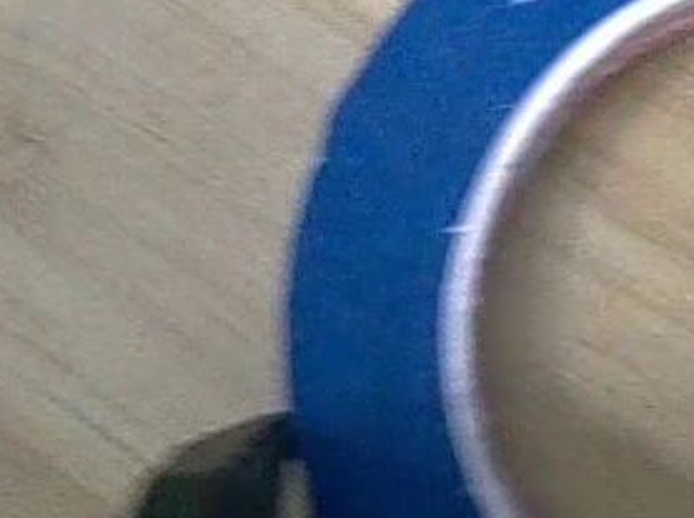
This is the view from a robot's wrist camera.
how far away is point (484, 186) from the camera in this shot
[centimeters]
10.8 cm
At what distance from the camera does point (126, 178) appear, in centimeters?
12.4 cm
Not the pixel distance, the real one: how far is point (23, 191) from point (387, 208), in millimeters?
47 mm
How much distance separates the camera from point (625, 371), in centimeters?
10.8 cm
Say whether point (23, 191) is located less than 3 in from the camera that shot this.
no
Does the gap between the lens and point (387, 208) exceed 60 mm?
yes
